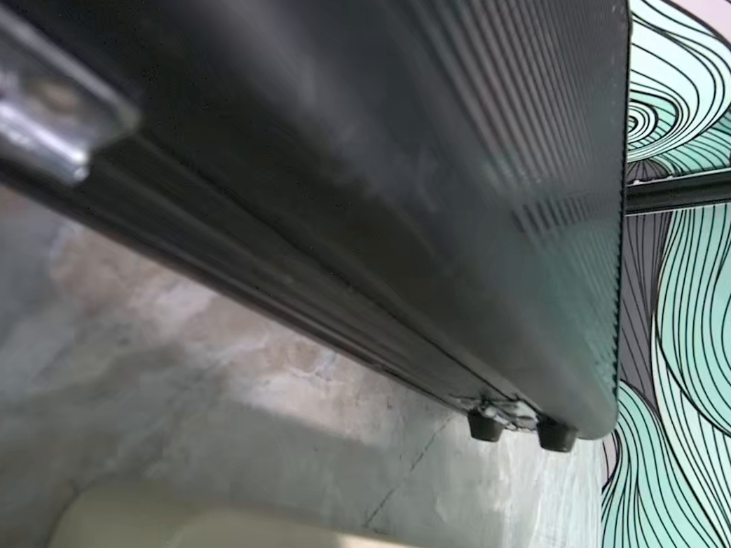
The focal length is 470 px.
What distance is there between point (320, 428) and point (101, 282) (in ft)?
0.240

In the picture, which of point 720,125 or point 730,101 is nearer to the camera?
point 730,101

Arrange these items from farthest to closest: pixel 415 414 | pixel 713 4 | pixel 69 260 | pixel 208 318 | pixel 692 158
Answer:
pixel 692 158, pixel 713 4, pixel 415 414, pixel 208 318, pixel 69 260

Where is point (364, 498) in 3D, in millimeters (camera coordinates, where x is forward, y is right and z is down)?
(151, 0, 71)

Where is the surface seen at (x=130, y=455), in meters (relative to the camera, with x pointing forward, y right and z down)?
(0.087, -0.045, 0.033)

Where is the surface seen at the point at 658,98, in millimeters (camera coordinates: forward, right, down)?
(503, 295, -163)

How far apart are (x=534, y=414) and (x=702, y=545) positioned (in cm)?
59.5

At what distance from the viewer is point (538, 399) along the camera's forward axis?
0.140m

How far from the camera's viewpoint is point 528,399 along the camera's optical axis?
14.0cm

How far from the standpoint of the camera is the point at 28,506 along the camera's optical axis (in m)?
0.072

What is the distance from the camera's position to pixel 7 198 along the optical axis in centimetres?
7.5

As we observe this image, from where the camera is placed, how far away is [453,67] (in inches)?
2.55

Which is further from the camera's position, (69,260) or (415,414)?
(415,414)

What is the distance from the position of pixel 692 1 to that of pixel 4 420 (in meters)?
0.498

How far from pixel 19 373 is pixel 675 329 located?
0.720 metres

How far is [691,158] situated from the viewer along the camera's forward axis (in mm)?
604

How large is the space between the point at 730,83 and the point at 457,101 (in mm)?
553

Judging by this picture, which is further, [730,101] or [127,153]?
[730,101]

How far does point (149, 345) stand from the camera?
0.092 meters

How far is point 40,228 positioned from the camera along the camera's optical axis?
7.8 cm

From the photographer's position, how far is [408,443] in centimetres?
17.8

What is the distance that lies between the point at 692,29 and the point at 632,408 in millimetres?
425

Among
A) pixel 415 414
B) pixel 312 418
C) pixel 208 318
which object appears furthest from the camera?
pixel 415 414
